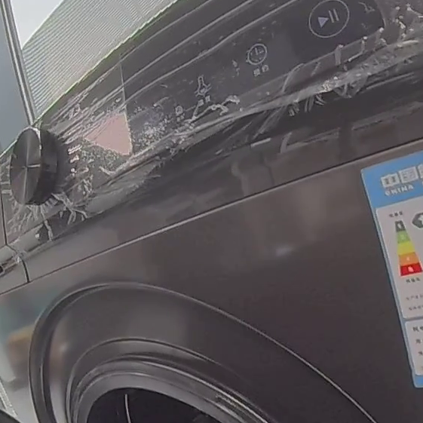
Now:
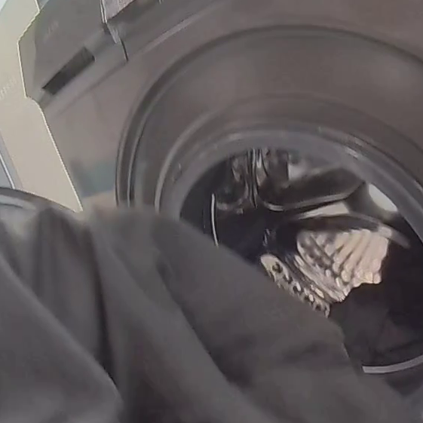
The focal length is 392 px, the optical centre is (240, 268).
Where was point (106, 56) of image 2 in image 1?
[13, 271]
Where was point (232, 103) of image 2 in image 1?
[118, 342]
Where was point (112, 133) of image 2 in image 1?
[23, 337]
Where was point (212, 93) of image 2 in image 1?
[101, 330]
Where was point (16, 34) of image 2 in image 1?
out of view
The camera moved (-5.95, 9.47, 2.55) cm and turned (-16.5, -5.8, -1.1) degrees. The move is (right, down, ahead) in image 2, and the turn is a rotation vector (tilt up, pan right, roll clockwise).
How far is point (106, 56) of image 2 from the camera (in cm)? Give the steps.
In image 1: (13, 271)
Lens distortion: too large to triangulate
Depth ≈ 32.6 cm
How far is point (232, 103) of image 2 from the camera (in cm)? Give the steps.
In image 1: (118, 342)
Lens distortion: too large to triangulate
Depth ≈ 28.8 cm
